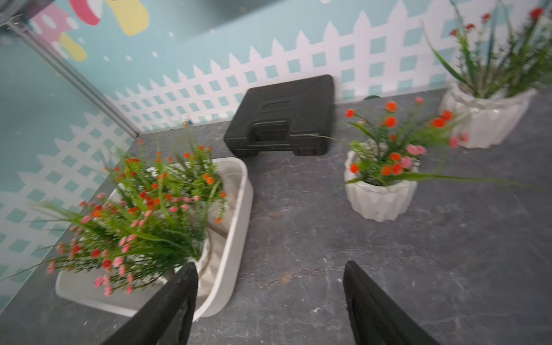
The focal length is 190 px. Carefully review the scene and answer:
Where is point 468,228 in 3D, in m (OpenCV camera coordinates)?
(0.257, 0.074, 0.251)

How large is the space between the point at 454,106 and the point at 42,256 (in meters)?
1.044

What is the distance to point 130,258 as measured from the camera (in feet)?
0.725

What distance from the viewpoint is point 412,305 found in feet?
0.746

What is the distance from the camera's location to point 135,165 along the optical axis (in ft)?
0.975

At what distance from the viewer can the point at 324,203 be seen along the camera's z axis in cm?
33.9

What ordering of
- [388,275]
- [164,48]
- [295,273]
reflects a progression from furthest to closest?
1. [164,48]
2. [295,273]
3. [388,275]

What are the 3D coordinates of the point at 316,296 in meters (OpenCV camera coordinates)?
(0.062, 0.164, 0.264)

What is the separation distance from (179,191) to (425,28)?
1.682ft

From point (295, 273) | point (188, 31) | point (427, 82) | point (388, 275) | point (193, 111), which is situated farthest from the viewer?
point (193, 111)

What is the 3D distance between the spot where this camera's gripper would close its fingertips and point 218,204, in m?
0.204

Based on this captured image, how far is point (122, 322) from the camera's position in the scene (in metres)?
0.339

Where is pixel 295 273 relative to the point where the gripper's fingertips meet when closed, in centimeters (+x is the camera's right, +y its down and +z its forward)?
(3.5, 9.7, 19.6)

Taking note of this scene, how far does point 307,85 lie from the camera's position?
44.8 cm

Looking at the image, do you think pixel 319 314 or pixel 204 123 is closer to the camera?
pixel 319 314

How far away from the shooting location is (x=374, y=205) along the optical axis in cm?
26.0

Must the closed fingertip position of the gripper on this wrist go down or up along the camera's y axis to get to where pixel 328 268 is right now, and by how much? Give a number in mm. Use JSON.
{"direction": "down", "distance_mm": 85}

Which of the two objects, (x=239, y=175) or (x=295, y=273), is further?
(x=239, y=175)

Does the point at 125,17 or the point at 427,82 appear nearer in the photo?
the point at 427,82

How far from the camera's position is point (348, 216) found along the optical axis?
31.2 cm

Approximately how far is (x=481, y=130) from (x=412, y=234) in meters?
0.174

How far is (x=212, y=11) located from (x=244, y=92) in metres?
0.188

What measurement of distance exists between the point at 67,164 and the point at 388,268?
919 millimetres

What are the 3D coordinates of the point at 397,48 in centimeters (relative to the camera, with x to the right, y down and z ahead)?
(26.1, -23.1, 40.0)

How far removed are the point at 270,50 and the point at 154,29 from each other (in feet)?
0.999

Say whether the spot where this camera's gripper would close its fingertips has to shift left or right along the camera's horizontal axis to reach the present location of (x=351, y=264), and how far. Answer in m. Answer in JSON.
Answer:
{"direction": "right", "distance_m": 0.037}

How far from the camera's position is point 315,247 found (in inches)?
11.89
